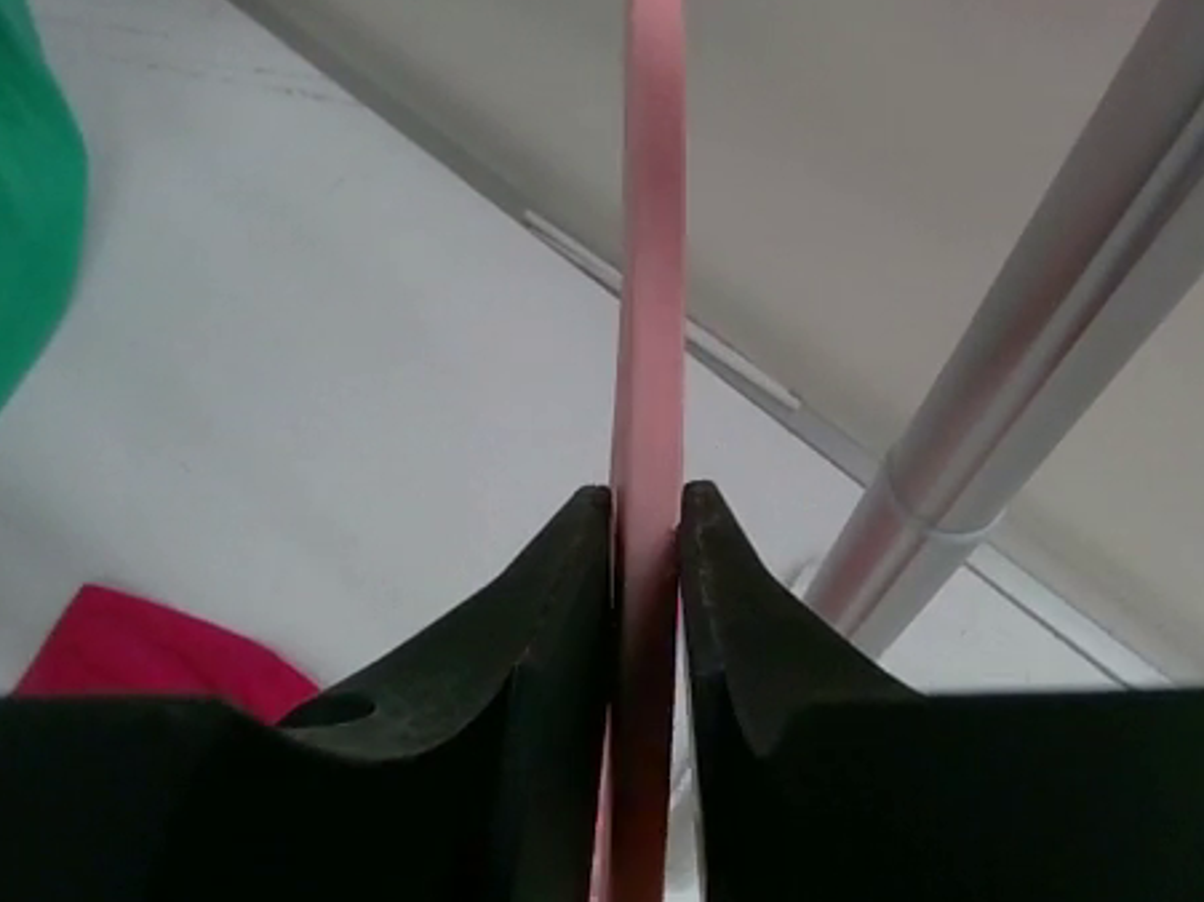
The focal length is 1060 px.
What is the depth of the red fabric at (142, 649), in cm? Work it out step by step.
Actual size ≈ 12.3 cm
Edge pixels: (49, 639), (290, 665)
Size in the image = √((290 − 49)² + (665 − 639)²) = 242 px
Depth = focal length × actual size ÷ size in the image = 1060 × 12.3 ÷ 242 = 53.9 cm
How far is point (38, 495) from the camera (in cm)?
58.7
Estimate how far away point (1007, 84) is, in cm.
46.3
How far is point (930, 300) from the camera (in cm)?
58.4
